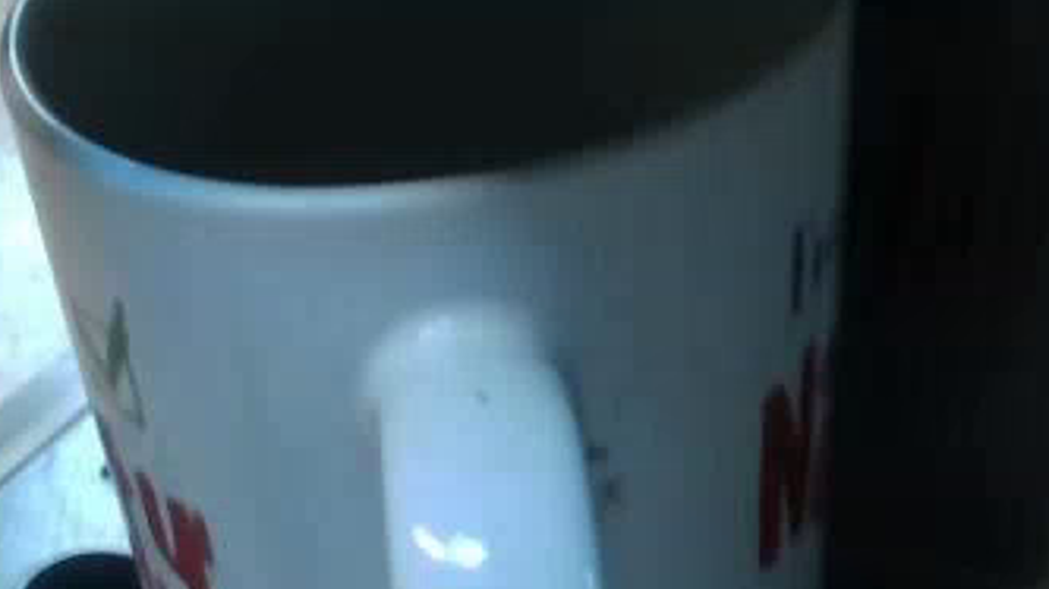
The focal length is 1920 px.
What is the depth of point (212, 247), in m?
0.163
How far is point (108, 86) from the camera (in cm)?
17.7
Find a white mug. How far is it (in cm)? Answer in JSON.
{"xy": [445, 263], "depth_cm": 15.9}
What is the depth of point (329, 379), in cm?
16.7
